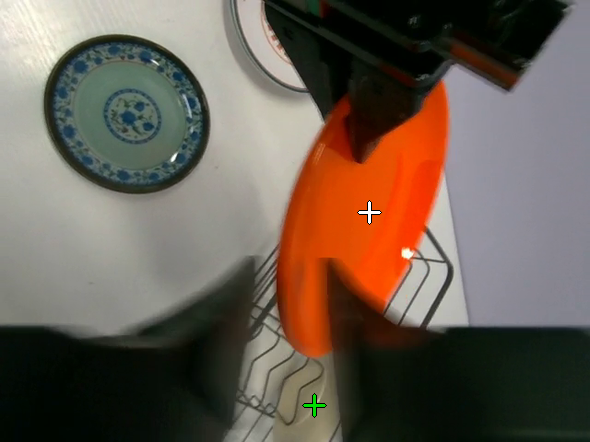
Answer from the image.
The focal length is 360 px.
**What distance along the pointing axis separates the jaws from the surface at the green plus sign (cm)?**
Approx. 2.4 centimetres.

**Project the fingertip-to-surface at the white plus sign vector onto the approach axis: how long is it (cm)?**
About 6.8 centimetres.

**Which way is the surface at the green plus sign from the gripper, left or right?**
Should be right.

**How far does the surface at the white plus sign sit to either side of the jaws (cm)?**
4.7 centimetres to the right to line up with the surface at the white plus sign.

